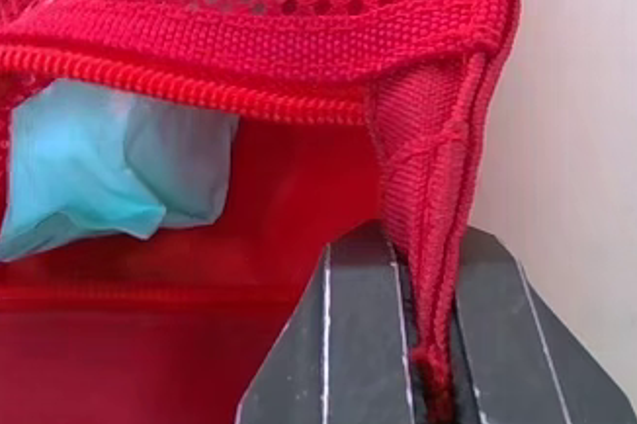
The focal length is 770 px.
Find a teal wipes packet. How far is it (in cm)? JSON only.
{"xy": [108, 163], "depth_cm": 11.7}
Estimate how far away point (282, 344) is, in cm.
6.7
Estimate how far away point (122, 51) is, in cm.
10.2
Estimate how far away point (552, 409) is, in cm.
6.2
